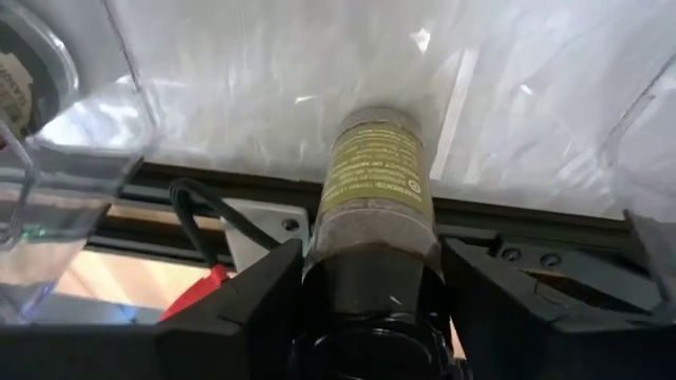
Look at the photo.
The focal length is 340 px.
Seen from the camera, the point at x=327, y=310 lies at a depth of 80 millimeters.
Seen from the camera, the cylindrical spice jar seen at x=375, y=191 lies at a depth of 109 millimeters.
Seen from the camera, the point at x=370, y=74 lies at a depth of 152 millimeters.
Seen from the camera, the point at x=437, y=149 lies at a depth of 174 millimeters.
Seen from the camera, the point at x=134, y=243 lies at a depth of 241 millimeters.
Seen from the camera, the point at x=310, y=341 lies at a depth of 80 millimeters.
